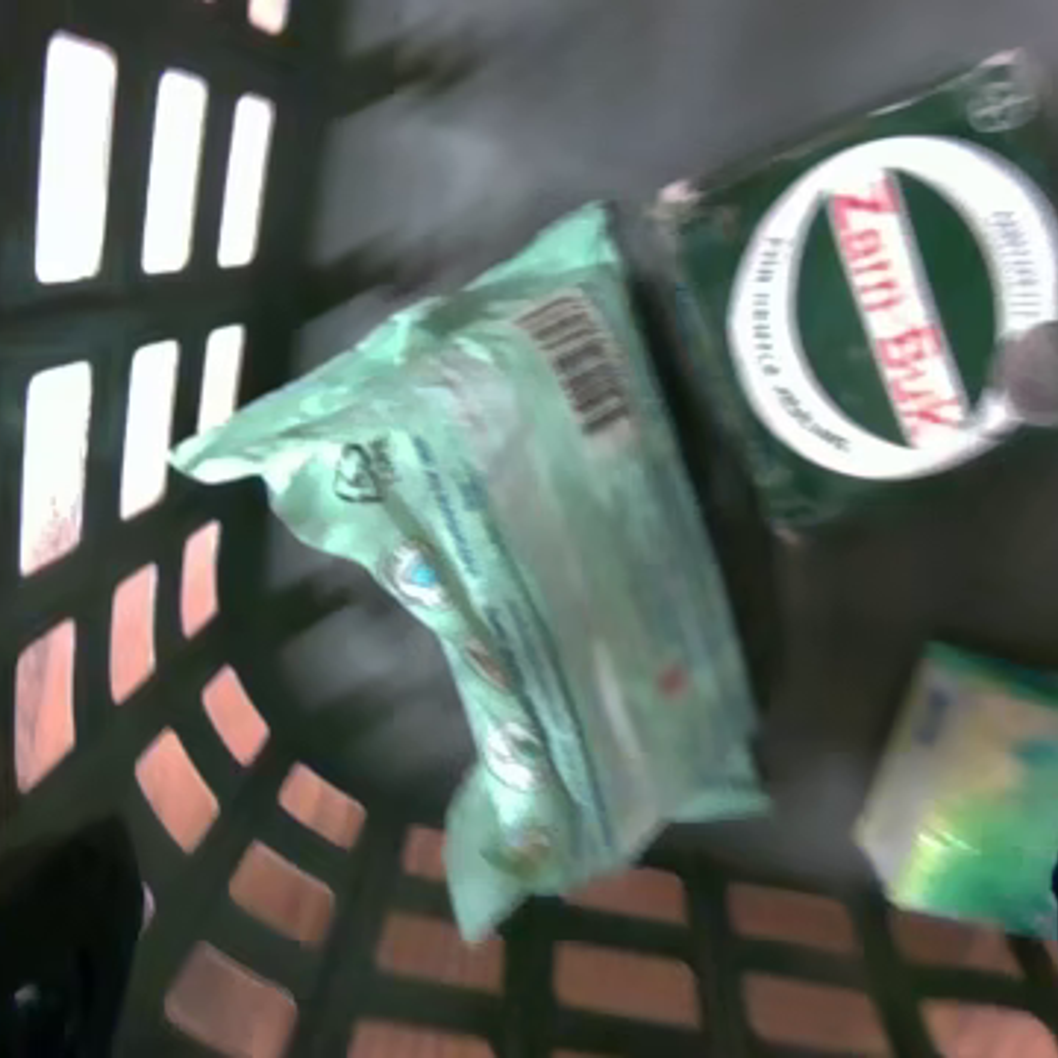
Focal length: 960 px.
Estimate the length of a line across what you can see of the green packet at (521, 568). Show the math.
Physical size ≈ 10.0 cm
Opposite edges: (383, 325), (665, 821)
Apparent size = √((665 − 383)² + (821 − 325)²) = 571 px
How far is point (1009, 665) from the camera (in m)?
0.201
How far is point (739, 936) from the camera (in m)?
0.191
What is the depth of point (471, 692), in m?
0.153
